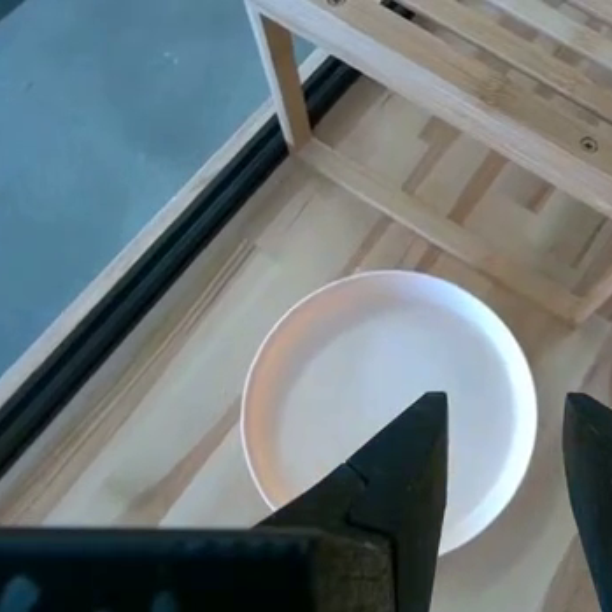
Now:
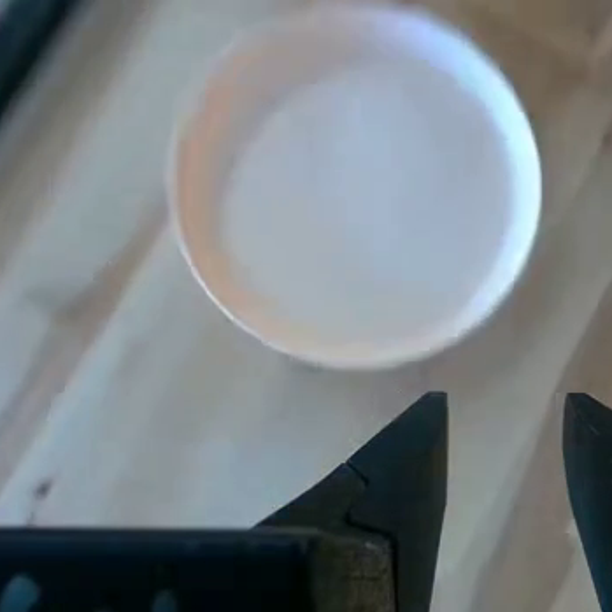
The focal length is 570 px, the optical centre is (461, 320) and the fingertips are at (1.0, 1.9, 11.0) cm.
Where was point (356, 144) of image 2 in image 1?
[389, 367]
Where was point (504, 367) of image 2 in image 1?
[509, 559]
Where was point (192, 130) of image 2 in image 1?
[268, 350]
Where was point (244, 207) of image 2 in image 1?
[296, 414]
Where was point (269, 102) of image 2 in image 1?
[327, 335]
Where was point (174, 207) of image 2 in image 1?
[243, 409]
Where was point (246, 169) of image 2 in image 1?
[301, 383]
